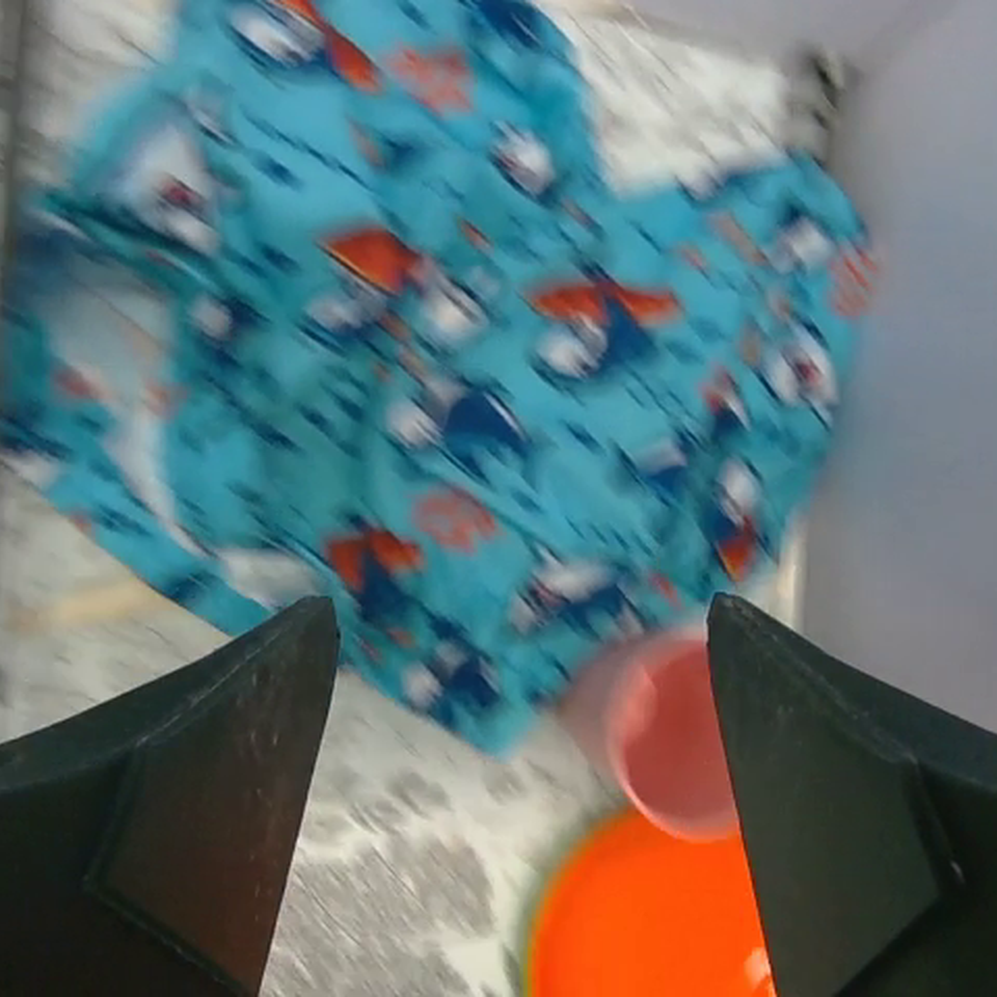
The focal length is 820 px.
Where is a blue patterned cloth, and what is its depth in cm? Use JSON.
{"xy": [349, 341], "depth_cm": 35.0}
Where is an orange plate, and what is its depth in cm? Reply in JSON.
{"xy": [649, 914], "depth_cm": 41.2}
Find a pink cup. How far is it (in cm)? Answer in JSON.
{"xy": [640, 715], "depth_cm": 34.3}
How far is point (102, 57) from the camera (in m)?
0.377
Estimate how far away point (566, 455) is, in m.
0.391
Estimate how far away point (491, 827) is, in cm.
40.5
